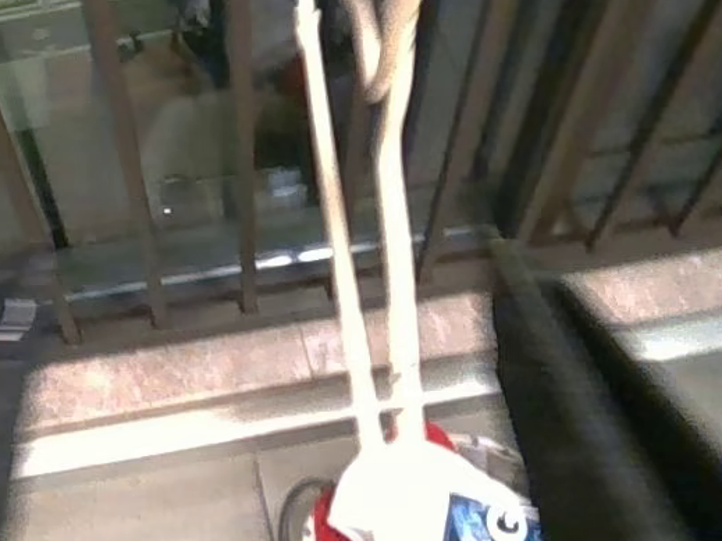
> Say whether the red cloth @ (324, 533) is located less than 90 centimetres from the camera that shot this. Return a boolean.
False
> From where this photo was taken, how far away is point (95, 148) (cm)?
102.0 centimetres
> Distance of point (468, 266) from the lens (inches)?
55.0 inches
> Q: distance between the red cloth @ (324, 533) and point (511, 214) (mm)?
515 millimetres
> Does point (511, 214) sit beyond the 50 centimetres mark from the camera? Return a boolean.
True
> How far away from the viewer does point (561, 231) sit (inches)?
55.2 inches
